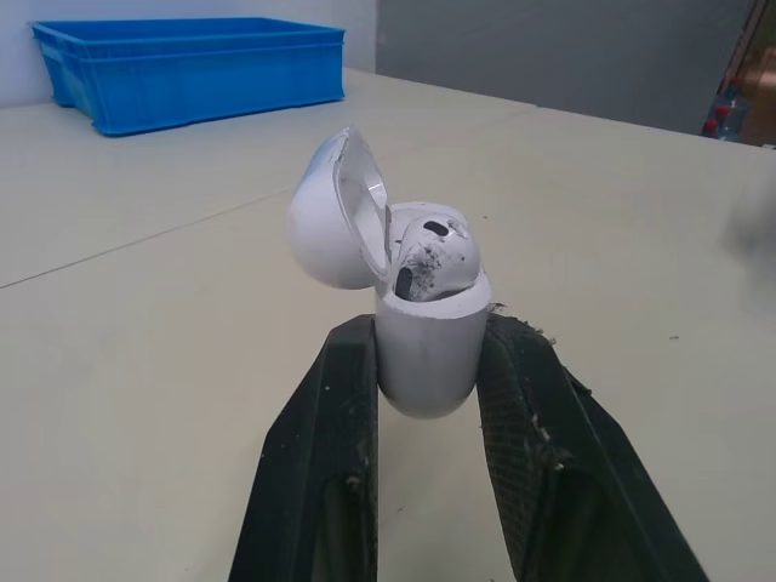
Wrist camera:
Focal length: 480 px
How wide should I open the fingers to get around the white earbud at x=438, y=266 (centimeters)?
1.3 centimeters.
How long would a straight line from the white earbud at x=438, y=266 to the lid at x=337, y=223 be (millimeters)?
17 millimeters.
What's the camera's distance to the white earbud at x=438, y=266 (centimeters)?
7.6 centimeters.
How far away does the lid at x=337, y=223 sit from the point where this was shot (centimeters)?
7.5 centimeters.
